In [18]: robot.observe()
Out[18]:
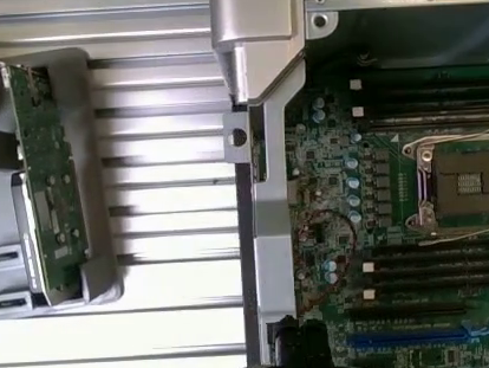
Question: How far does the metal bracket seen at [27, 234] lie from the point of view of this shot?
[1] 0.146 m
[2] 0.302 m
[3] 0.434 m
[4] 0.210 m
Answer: 2

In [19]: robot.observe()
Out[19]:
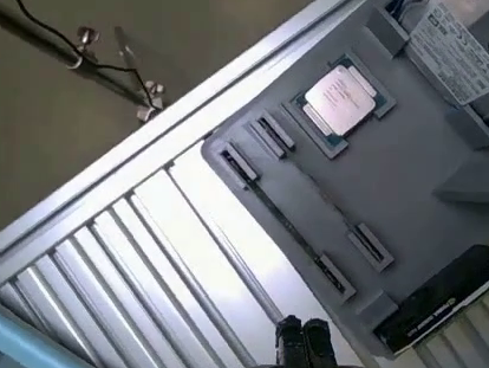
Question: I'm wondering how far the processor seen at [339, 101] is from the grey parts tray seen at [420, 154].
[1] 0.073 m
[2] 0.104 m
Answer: 1

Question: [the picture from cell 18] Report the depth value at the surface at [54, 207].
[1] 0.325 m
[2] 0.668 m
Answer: 1

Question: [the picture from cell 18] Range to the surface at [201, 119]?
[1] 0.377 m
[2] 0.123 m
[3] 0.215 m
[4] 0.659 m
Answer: 1

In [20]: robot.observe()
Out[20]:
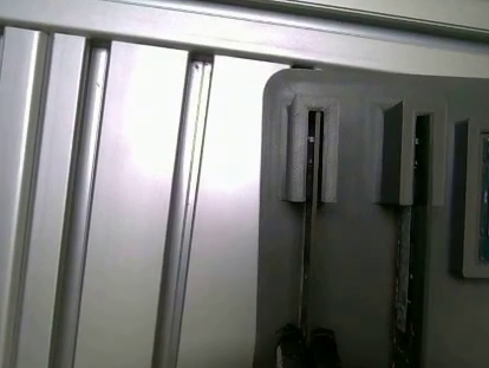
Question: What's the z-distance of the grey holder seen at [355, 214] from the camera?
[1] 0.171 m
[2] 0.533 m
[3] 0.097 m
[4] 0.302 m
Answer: 1

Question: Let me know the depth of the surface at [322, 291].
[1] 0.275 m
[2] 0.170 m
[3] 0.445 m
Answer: 2

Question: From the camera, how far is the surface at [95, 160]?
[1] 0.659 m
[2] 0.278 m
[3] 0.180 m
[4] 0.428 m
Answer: 3

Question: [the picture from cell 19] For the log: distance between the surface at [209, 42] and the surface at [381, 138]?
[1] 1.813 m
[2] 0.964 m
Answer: 2

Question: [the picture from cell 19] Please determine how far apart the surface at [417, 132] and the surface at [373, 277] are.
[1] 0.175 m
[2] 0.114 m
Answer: 2

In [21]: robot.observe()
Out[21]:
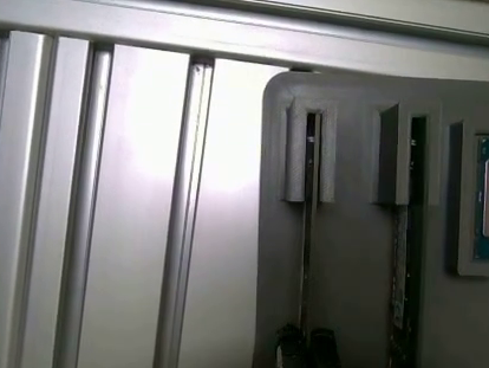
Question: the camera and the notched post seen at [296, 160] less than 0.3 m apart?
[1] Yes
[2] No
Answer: 1

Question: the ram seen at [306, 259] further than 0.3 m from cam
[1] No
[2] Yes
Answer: 1

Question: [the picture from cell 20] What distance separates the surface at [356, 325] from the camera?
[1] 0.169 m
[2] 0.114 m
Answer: 1

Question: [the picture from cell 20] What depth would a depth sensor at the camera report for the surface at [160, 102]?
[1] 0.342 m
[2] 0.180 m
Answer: 2

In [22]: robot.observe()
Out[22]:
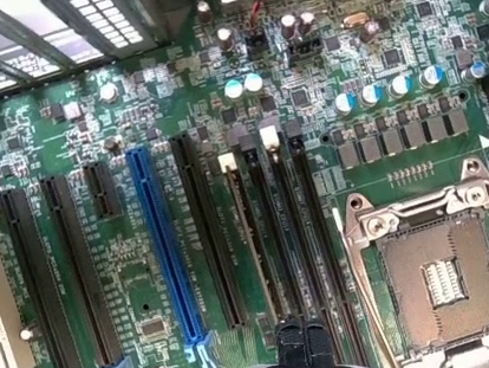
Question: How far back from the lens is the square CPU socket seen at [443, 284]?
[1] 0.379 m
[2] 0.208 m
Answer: 2

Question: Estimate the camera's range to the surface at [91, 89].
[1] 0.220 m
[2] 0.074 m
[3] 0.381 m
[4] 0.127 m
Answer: 1

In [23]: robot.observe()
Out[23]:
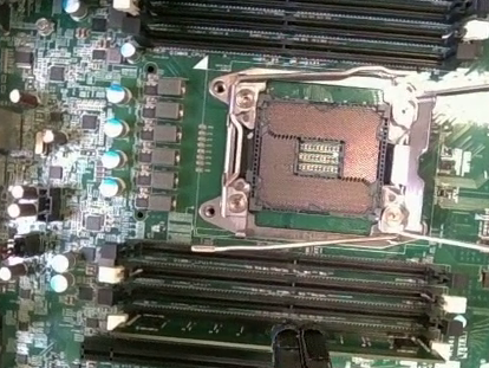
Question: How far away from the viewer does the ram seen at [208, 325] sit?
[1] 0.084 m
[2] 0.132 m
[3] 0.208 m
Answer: 3

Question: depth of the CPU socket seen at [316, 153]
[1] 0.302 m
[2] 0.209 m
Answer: 2

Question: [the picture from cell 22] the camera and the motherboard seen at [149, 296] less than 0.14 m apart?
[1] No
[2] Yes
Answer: 1

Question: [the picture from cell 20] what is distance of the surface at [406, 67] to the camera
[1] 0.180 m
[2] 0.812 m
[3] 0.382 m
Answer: 1

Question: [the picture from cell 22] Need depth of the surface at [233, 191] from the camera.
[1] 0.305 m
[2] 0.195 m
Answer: 2

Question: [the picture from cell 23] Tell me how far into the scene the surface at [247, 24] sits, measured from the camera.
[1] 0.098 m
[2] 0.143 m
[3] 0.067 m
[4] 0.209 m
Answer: 4

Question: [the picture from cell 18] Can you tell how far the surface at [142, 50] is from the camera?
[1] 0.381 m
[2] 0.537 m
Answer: 1

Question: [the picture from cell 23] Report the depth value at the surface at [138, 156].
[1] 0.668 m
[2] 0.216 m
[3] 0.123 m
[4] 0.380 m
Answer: 2

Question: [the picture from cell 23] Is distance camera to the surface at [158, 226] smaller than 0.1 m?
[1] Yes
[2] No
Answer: 2

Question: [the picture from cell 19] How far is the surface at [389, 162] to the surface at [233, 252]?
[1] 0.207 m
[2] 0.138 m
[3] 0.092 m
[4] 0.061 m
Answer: 2

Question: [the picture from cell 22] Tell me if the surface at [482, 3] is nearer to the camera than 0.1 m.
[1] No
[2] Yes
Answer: 1

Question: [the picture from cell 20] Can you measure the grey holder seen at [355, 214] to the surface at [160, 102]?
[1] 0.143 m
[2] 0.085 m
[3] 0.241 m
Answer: 2

